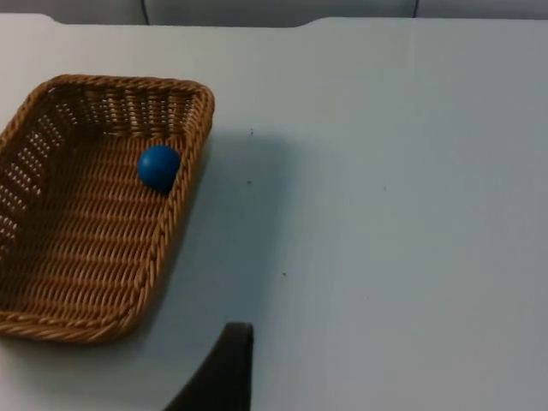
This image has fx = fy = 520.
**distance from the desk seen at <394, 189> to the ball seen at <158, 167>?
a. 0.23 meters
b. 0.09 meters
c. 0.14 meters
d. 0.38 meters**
a

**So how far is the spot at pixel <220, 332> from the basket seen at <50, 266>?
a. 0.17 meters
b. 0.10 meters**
a

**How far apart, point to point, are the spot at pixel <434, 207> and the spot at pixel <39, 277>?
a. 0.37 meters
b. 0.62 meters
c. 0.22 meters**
a

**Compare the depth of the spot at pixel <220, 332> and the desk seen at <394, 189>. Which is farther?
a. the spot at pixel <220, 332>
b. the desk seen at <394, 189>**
b

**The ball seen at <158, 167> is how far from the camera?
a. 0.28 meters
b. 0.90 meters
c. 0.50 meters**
c

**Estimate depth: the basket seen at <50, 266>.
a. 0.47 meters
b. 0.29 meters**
a

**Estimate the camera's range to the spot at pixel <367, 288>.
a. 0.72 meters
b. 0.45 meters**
b

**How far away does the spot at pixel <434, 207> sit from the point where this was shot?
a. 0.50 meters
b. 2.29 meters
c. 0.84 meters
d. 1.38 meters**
a

